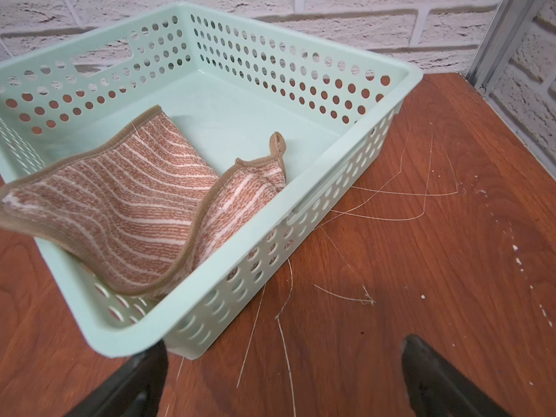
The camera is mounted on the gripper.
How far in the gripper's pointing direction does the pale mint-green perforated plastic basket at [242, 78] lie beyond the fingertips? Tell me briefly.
Estimated 12.1 inches.
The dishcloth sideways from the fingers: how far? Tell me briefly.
Looks like 5.1 inches to the left.
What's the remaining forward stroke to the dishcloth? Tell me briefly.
Approx. 4.6 inches.
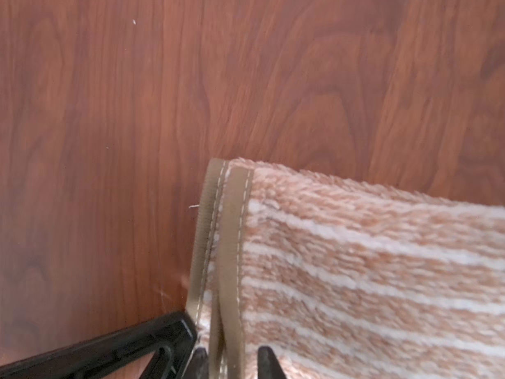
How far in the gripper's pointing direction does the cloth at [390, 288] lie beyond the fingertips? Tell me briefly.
Estimated 0.9 inches.
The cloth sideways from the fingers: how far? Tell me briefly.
Looks like 2.3 inches to the right.
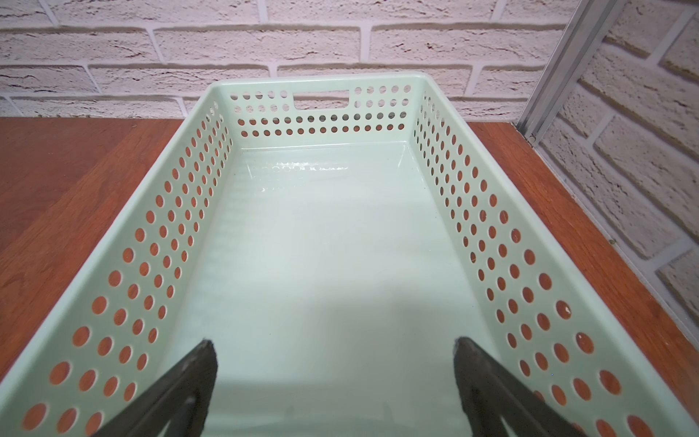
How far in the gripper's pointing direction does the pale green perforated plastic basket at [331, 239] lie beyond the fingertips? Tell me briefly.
Estimated 5.6 inches.
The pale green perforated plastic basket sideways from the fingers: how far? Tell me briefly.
Looks like 0.5 inches to the left.
